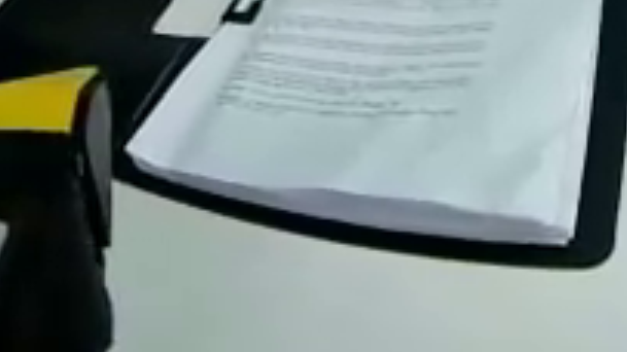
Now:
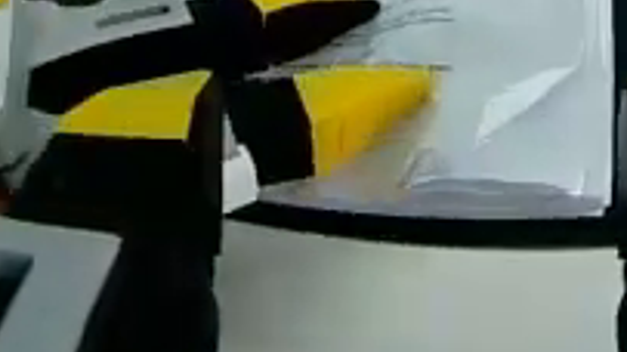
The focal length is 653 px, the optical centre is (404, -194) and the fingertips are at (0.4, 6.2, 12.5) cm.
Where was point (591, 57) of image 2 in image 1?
[573, 121]
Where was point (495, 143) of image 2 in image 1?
[489, 181]
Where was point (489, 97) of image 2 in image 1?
[489, 146]
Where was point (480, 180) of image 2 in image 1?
[472, 209]
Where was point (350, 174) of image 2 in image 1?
[363, 195]
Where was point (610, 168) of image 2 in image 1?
[575, 208]
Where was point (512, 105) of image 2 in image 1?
[507, 154]
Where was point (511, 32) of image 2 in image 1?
[512, 98]
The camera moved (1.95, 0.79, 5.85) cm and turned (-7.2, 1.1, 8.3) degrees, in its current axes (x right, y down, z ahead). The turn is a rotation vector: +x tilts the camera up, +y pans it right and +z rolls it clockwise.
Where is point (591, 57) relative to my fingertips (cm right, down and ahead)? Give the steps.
Match in image 1: (573, 121)
Lens distortion: too large to triangulate
Depth ≈ 18.3 cm
Right of the camera ≈ 5.7 cm
Down from the camera ≈ 7.7 cm
From the fingertips = (right, down, depth) − fingertips = (5.7, 7.7, 18.3) − (0.4, 6.2, 12.5) = (5.3, 1.5, 5.8) cm
Between the fingers? no
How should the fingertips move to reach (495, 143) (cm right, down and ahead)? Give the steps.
Match in image 1: (489, 181)
Lens distortion: too large to triangulate
Depth ≈ 17.1 cm
Right of the camera ≈ 2.7 cm
Down from the camera ≈ 9.8 cm
From the fingertips = (right, down, depth) − fingertips = (2.7, 9.8, 17.1) − (0.4, 6.2, 12.5) = (2.3, 3.6, 4.6) cm
Between the fingers? no
